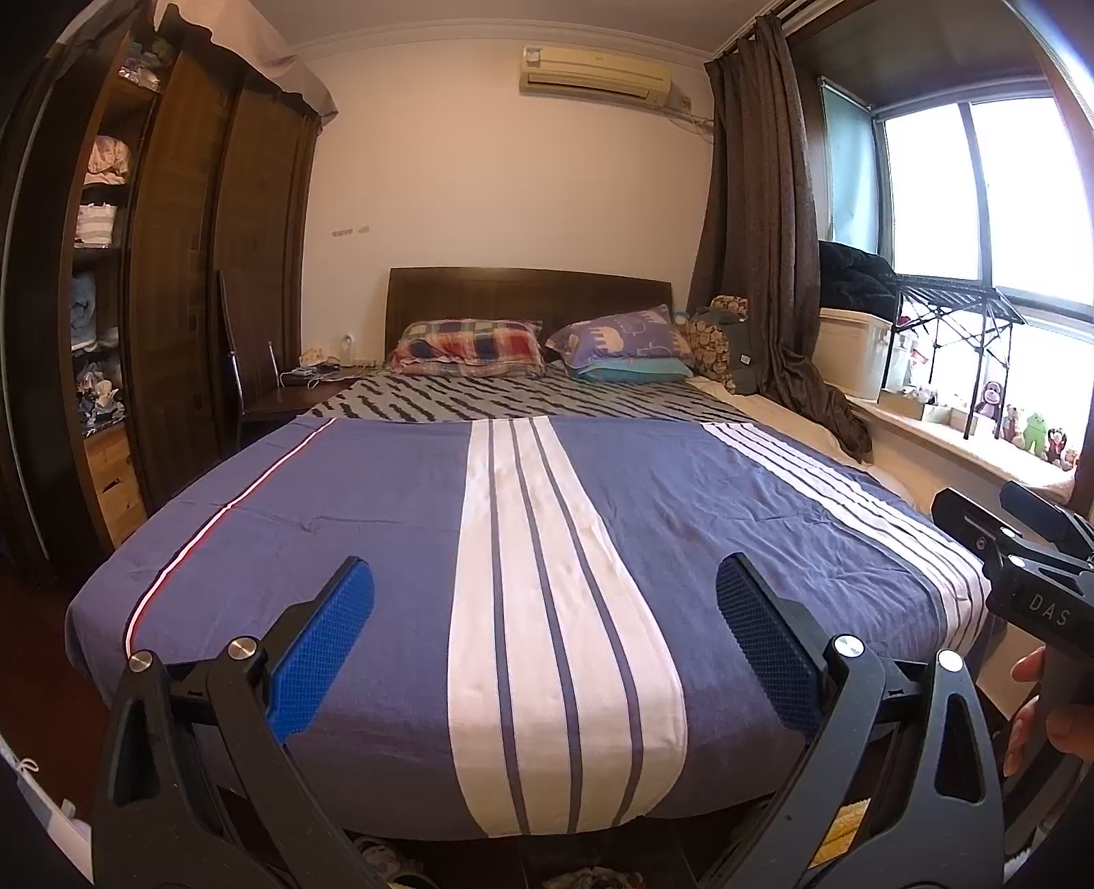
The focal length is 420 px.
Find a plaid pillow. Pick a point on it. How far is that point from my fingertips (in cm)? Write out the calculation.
Where the fingertips would meet: at (548, 551), depth ≈ 13.1 cm
Plaid pillow: at (457, 347), depth ≈ 171.4 cm
Ahead = object depth − fingertip depth = 171.4 − 13.1 = 158.3 cm
Right of the fingertips ≈ -38.1 cm
Down from the fingertips ≈ -43.2 cm
Distance = √(ahead² + right² + down²) = √(158.3² + (-38.1)² + (-43.2)²) = 168.5 cm
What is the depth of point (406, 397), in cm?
135.4
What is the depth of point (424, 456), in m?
0.828
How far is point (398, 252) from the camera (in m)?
1.954
